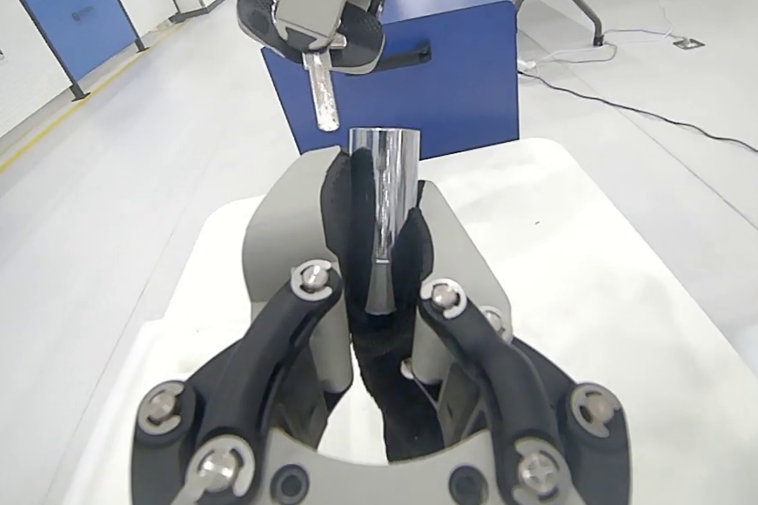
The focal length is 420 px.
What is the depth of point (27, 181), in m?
2.507
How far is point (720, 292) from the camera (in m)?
1.049
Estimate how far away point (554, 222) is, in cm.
52.8
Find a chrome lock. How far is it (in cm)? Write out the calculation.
Pixel: (383, 191)
Edges: (384, 128), (384, 314)
Apparent size = 314 − 128 = 186 px
Actual size ≈ 5.0 cm
Depth = focal length × actual size ÷ apparent size = 420 × 5.0 ÷ 186 = 11.3 cm
